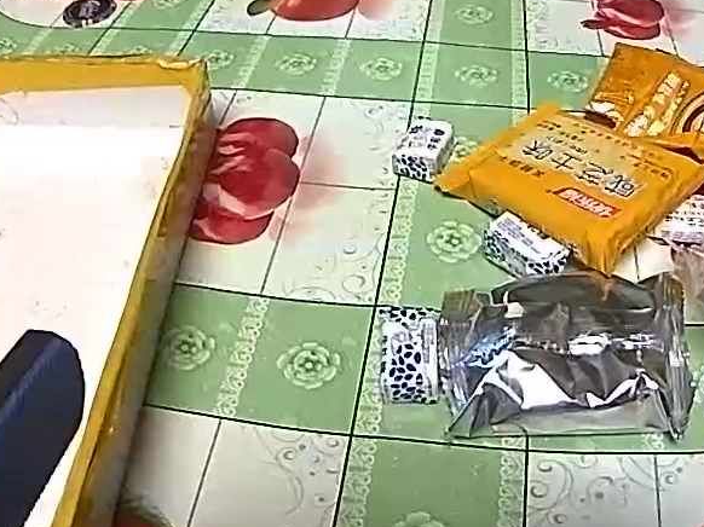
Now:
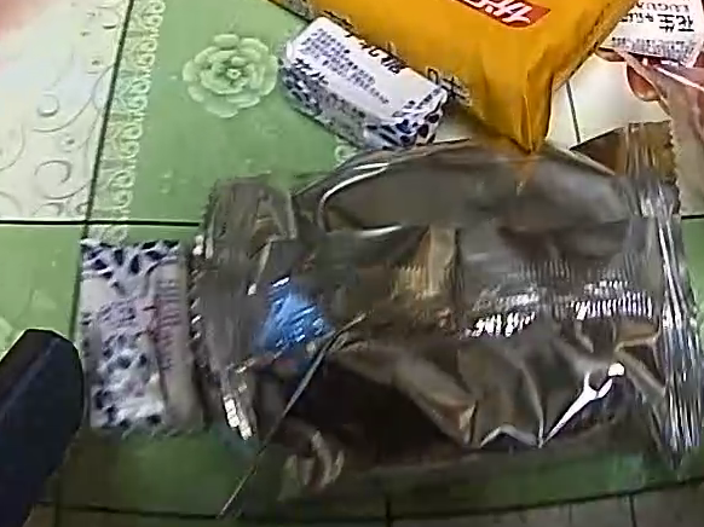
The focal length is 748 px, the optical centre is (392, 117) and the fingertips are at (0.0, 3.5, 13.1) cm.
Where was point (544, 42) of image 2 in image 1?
[617, 226]
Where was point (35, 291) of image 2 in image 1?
[344, 336]
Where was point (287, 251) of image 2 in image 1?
[486, 316]
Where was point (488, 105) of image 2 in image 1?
[588, 256]
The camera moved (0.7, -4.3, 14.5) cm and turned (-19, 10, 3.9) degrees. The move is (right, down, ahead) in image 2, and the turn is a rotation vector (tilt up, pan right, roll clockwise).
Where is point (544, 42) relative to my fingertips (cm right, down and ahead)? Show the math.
Same point in image 1: (617, 226)
Lens distortion: too large to triangulate
Depth ≈ 13.9 cm
Right of the camera = (x - centre x) · depth / focal length = (544 - 392) · 13.9 / 748 = 2.8 cm
Down from the camera = (y - centre y) · depth / focal length = (42 - 117) · 13.9 / 748 = -1.4 cm
Offset = (right, down, depth) - fingertips = (2.8, -1.4, 13.9) - (0.0, 3.5, 13.1) = (2.8, -4.9, 0.8) cm
Between the fingers? no
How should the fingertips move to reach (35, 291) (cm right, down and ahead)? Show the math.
Same point in image 1: (344, 336)
Lens distortion: large, but it has little effect on this depth
Without the rotation = (344, 336) rotated by (19, -10, -3.9) degrees = (220, 91)
Shift in y = 91 - 291 = -200 px
Pixels from centre = 91 - 117 = -26 px
Depth = (focal length · move down - pixels from centre · move ahead) / shift = (748 · (-4.3) - (-26) · 14.5) / (-200) = (-3216.4 - (-377)) / (-200) = -2839.4 / (-200) = 14.2 cm
Right of the camera ≈ -7.5 cm
Down from the camera ≈ 3.7 cm
Offset = (right, down, depth) - fingertips = (-7.5, 3.7, 14.2) - (0.0, 3.5, 13.1) = (-7.5, 0.2, 1.1) cm
Between the fingers? no
